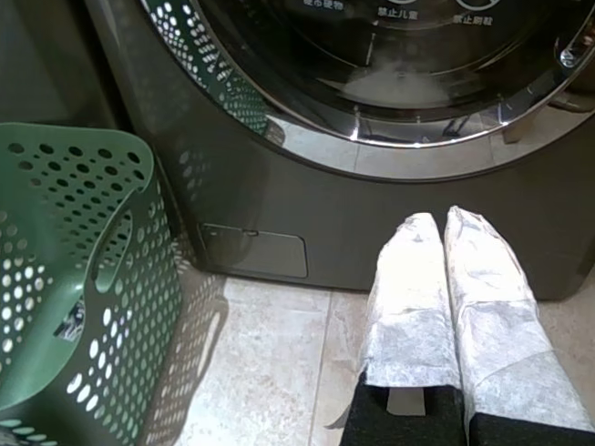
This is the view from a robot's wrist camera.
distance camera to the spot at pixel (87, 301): 62.3 centimetres
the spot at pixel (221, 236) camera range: 93.4 centimetres
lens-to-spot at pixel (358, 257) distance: 90.3 centimetres
